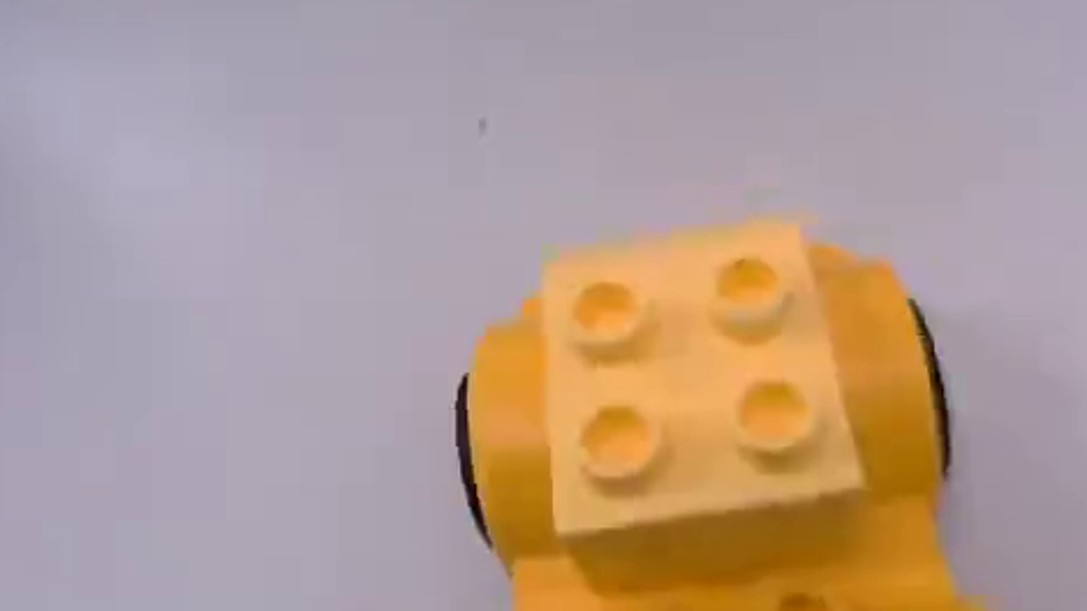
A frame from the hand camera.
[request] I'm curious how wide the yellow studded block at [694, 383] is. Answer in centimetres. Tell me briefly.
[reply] Approximately 3.1 centimetres.
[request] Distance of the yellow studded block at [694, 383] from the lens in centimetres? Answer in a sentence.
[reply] It's roughly 9.8 centimetres from the lens.
